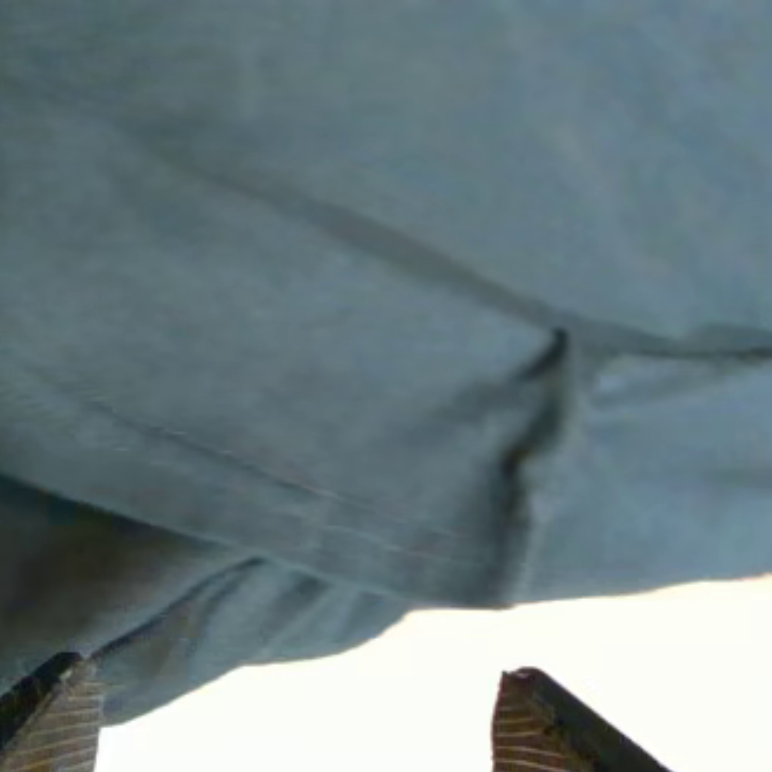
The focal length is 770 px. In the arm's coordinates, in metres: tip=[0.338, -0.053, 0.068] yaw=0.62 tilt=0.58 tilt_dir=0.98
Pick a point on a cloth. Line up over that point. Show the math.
Cloth: pixel (198, 329)
Spot straight below the gripper: (107, 502)
Error right in the picture ~ 0.022 m
Error up in the picture ~ 0.035 m
Picture right, in the arm's axes = (cos(yaw), sin(yaw)) = (cos(0.62), sin(0.62)) = (0.814, 0.581)
Picture up, in the arm's axes = (-sin(yaw), cos(yaw)) = (-0.581, 0.814)
Move = error right * picture right + error up * picture up = 0.022 * (0.814, 0.581) + 0.035 * (-0.581, 0.814) = (-0.002, 0.041) m
Goal = tip + move = (0.338, -0.053) + (-0.002, 0.041) = (0.336, -0.012) m
Distance to move = sqrt((-0.002)**2 + 0.041**2) = 0.041 m
Lined up to begin with (within 0.02 m)? 0.041 >= 0.02, so no
